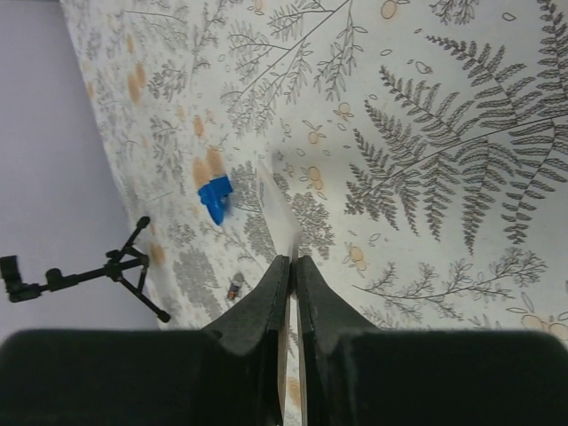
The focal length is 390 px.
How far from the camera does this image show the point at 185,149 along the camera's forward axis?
41.4 cm

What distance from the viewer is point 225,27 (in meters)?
0.293

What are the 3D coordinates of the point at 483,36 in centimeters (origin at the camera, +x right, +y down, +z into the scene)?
(8.1, -7.1, 15.2)

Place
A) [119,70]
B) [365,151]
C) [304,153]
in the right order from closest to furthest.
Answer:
[365,151] → [304,153] → [119,70]

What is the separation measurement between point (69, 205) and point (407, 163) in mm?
738

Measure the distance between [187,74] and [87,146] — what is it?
0.509m

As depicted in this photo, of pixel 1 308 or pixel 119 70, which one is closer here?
pixel 119 70

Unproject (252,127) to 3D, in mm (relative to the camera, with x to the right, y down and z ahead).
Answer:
(-24, -67, 302)

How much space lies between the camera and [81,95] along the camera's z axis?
0.767m

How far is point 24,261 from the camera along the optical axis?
2.345 feet

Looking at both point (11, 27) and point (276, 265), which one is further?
point (11, 27)

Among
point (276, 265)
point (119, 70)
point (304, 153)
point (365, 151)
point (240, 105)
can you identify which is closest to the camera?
point (276, 265)

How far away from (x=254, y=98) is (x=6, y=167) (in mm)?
628

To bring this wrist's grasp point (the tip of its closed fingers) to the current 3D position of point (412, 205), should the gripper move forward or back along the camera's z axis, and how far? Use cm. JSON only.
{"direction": "forward", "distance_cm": 5.3}

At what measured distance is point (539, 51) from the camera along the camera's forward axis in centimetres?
13.8

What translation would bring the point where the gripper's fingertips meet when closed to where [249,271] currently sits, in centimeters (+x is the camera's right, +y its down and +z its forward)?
(-3.7, 3.7, 22.5)

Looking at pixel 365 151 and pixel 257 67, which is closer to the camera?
pixel 365 151

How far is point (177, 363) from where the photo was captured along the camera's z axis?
0.032m

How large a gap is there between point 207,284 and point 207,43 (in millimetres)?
279

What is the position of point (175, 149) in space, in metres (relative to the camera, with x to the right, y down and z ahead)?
(-0.122, -0.071, 0.435)

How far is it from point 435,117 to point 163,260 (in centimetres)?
50.6

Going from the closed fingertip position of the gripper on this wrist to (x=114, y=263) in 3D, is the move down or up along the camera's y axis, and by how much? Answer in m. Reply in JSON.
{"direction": "down", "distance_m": 0.063}

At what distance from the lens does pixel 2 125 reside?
69.6 cm

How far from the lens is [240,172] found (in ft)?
1.103

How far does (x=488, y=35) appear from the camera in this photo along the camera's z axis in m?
0.150

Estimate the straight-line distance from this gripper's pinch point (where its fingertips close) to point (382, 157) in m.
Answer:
0.093

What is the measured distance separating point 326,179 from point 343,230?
3.5 centimetres
